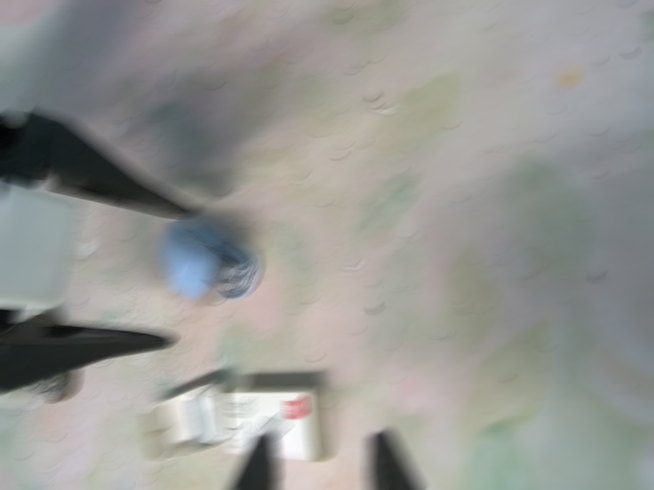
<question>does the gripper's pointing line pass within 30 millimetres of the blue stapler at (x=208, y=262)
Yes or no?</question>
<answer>no</answer>
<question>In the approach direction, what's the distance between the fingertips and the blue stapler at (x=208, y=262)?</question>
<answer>124 millimetres</answer>
